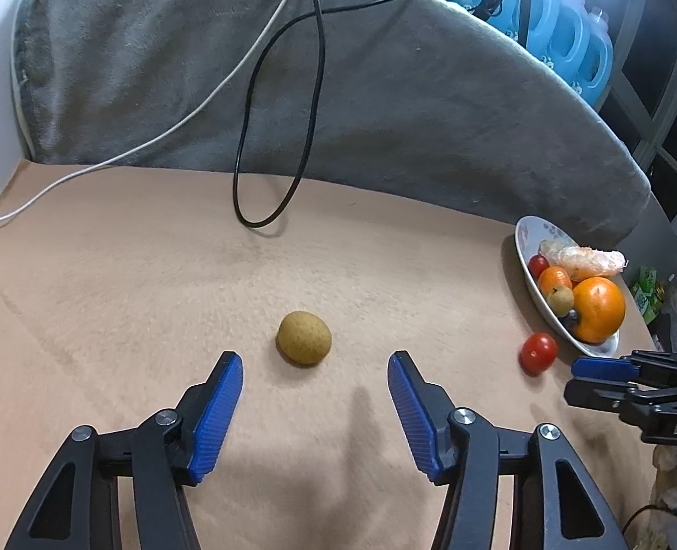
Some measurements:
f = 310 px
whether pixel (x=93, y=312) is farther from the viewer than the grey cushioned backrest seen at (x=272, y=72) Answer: No
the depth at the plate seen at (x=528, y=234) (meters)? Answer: 0.284 m
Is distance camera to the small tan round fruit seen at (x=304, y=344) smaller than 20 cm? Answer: Yes
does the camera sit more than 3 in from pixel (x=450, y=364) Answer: Yes
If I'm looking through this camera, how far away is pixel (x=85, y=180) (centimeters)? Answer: 18.0 cm
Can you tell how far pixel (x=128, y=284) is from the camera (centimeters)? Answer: 14.3 cm
